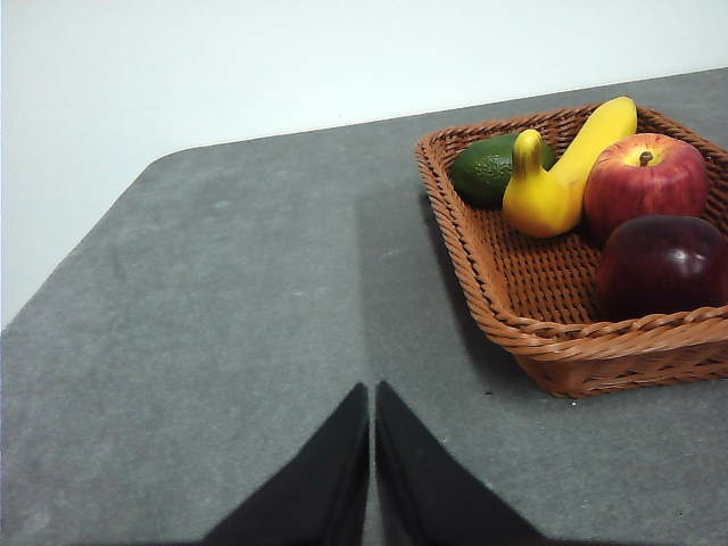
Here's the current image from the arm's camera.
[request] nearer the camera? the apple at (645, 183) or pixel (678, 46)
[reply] The apple at (645, 183)
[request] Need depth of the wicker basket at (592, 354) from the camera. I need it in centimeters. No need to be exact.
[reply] Approx. 22 cm
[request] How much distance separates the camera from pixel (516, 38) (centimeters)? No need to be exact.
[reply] Approx. 68 cm
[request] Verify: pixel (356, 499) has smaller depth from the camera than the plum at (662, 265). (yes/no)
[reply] Yes
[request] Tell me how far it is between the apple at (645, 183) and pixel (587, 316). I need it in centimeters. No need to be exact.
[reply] Approx. 9 cm
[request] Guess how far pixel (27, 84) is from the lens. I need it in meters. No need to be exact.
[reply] Approx. 0.66 m
